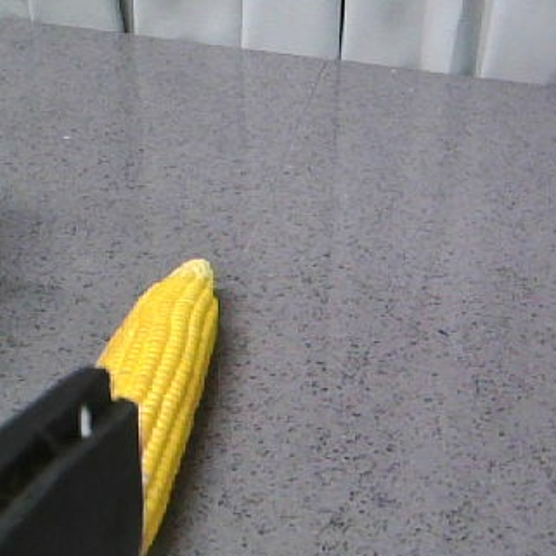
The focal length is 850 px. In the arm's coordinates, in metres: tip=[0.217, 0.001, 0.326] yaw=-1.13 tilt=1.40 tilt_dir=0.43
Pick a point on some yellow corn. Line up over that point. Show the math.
Yellow corn: at (156, 355)
Going straight down, the gripper lands: below the picture
Offset right in the picture ≈ -0.099 m
Offset up in the picture ≈ 0.202 m
Picture right, in the arm's axes = (cos(yaw), sin(yaw)) = (cos(-1.13), sin(-1.13)) = (0.427, -0.904)
Picture up, in the arm's axes = (-sin(yaw), cos(yaw)) = (0.904, 0.427)
Move = offset right × picture right + offset up × picture up = -0.099 × (0.427, -0.904) + 0.202 × (0.904, 0.427) = (0.140, 0.176) m
Goal = tip + move = (0.217, 0.001) + (0.140, 0.176) = (0.357, 0.177) m
Distance to move = √(0.140² + 0.176²) = 0.225 m
Lined up to begin with (within 0.02 m)? 0.225 ≥ 0.02, so no
